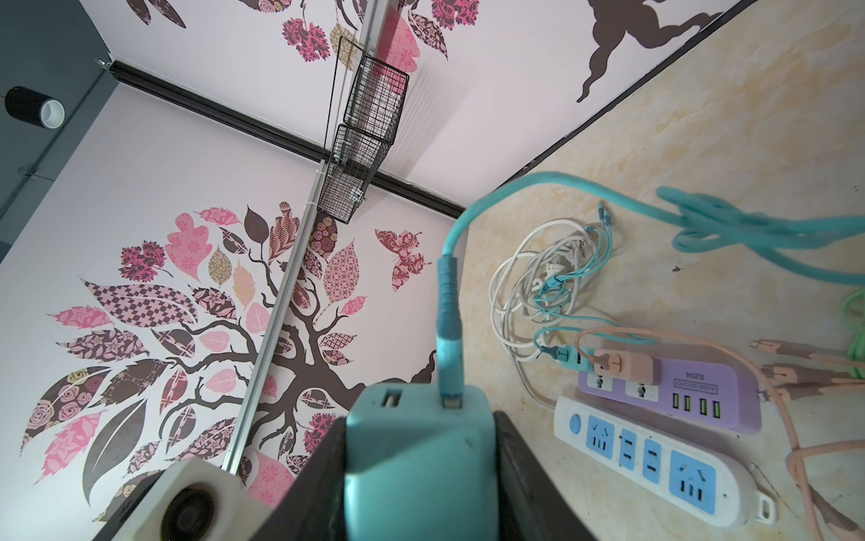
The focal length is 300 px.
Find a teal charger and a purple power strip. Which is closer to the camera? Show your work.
Teal charger: pixel (421, 481), depth ≈ 7.7 cm
Purple power strip: pixel (707, 393), depth ≈ 26.9 cm
Comparison: 7.7 < 26.9
Closer to the camera: teal charger
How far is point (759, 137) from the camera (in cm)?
31.3
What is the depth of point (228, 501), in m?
0.136
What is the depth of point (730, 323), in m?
0.291
